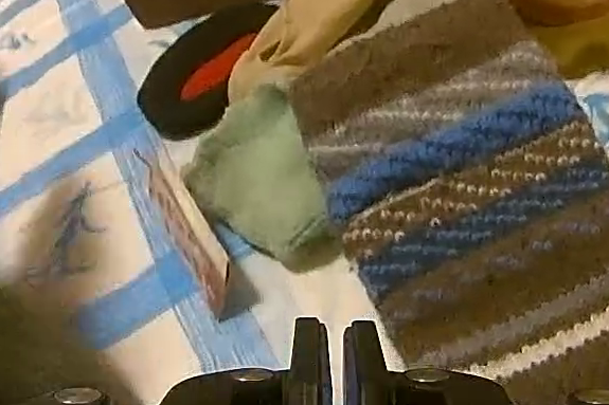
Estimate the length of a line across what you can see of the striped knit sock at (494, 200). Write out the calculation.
Actual size ~ 9.1 cm
Endpoints: (358, 275), (599, 144)
Apparent size = sqrt((599 - 358)**2 + (275 - 144)**2) = 274 px
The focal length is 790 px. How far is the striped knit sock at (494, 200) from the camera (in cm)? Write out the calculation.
Distance = focal length * actual size / apparent size = 790 * 9.1 / 274 = 26.2 cm
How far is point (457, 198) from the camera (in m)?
0.256
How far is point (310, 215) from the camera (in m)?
0.288
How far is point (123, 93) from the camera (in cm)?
43.6
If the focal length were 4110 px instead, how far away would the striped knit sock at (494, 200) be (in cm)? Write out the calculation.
Distance = focal length * actual size / apparent size = 4110 * 9.1 / 274 = 136.5 cm
